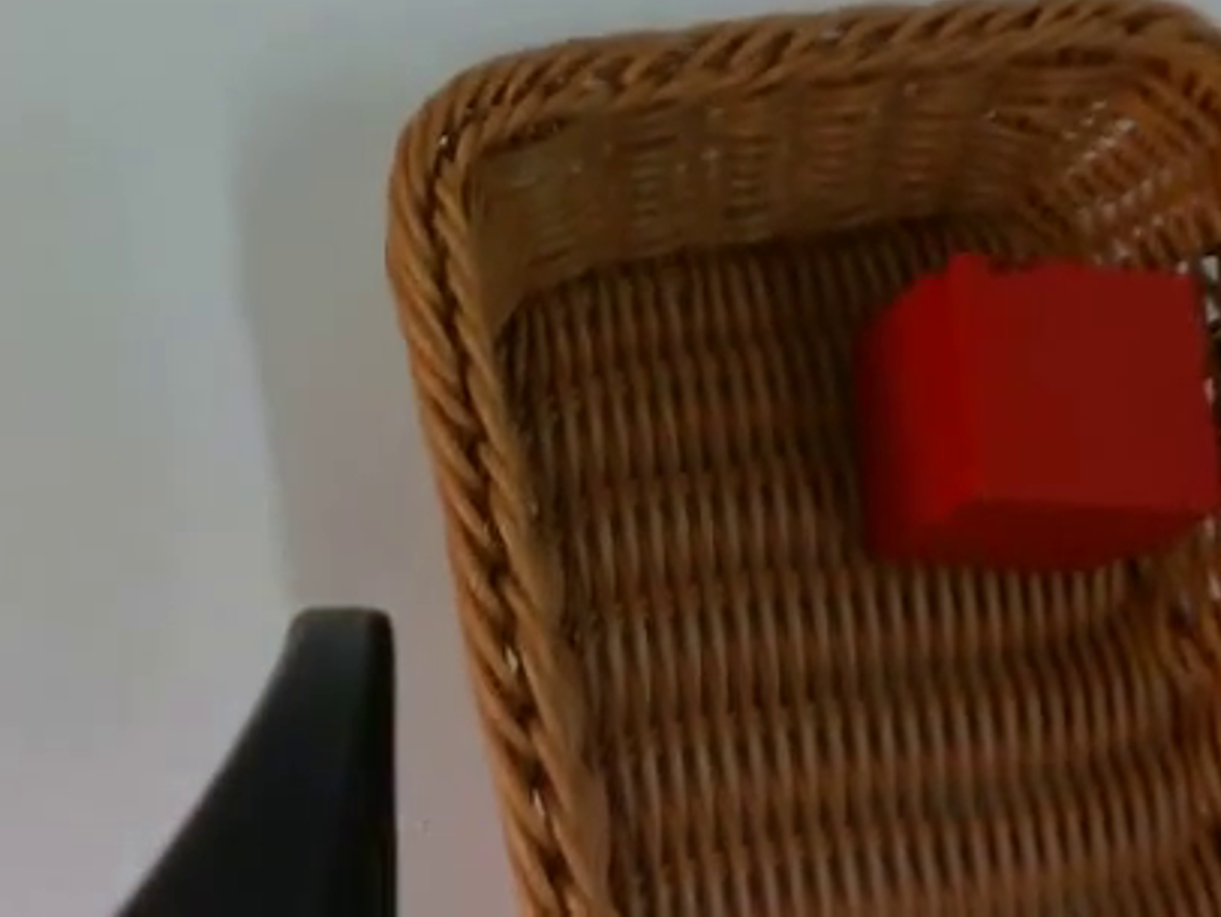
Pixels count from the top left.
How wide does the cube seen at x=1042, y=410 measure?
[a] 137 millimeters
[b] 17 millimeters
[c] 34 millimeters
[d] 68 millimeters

[d] 68 millimeters

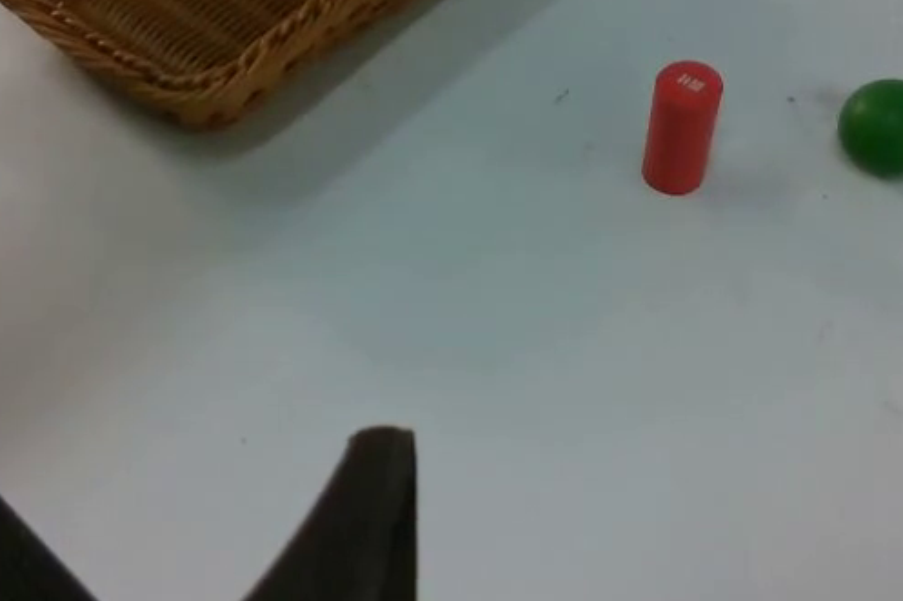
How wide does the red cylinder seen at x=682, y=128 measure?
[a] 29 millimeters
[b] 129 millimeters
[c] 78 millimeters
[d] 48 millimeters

[a] 29 millimeters

